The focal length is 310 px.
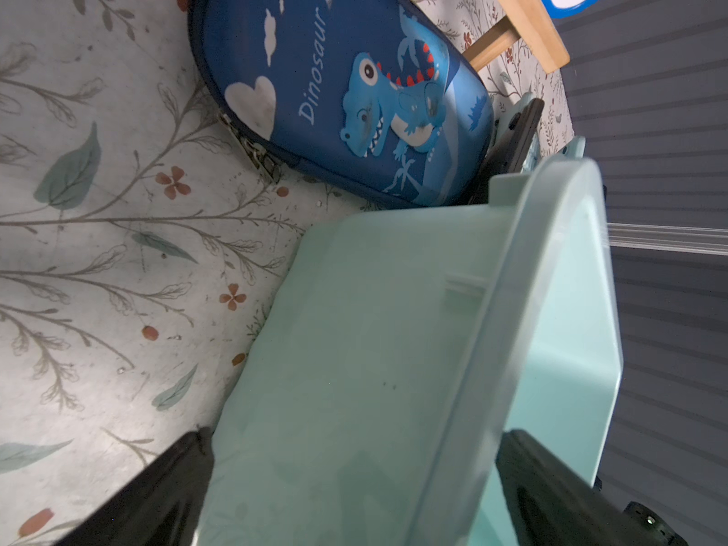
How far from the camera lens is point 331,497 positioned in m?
0.099

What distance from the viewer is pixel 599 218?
11.1 cm

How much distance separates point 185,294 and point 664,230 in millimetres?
961

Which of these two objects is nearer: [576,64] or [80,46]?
[80,46]

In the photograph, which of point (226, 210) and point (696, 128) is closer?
point (226, 210)

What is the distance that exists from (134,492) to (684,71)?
2.226ft

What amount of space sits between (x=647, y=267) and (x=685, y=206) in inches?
5.83

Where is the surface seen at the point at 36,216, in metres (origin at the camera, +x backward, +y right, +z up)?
(-0.112, -0.126, 0.020)

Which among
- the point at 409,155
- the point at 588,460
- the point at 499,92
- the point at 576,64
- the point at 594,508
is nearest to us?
the point at 594,508

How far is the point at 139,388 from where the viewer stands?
14.5 cm

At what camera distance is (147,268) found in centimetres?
14.0

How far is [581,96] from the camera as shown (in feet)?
1.712

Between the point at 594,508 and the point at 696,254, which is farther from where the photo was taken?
the point at 696,254

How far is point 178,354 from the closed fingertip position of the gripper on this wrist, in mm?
111

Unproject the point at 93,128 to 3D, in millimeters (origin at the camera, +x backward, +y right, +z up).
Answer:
(-119, -110, 55)

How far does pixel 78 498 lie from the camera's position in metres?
0.135

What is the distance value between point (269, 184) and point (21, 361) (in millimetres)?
130

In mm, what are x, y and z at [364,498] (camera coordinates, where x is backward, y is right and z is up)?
(-92, 0, -63)

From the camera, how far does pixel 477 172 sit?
0.266 meters

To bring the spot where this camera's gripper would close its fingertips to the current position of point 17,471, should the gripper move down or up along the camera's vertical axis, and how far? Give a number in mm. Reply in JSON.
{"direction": "down", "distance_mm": 26}

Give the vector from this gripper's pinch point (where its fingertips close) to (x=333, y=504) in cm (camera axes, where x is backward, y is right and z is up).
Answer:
(-0.2, -0.6, -1.9)

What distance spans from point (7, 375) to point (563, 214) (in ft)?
0.654

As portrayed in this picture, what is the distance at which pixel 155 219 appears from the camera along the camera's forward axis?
0.139 metres

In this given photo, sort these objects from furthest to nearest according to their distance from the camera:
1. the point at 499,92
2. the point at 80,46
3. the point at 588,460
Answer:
the point at 499,92 → the point at 588,460 → the point at 80,46

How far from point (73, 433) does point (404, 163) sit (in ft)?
0.714

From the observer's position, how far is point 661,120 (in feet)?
1.656

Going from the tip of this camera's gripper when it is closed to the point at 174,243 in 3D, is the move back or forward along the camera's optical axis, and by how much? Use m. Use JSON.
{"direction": "forward", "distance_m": 0.051}
